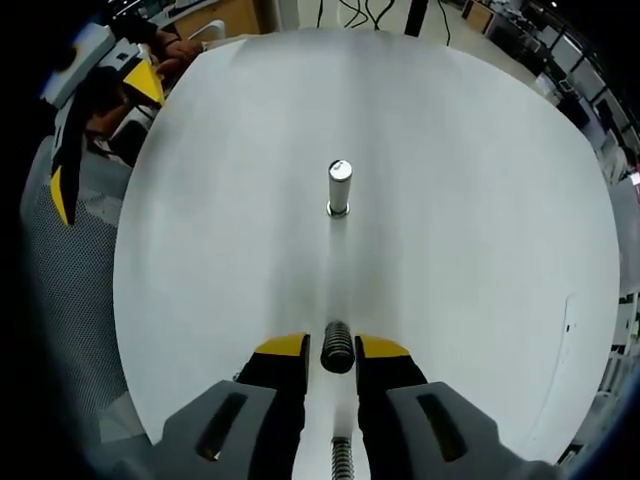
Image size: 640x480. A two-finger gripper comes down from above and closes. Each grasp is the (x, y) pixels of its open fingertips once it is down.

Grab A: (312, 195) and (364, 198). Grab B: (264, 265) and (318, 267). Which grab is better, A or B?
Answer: A

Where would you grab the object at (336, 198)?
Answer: [[319, 223], [357, 171]]

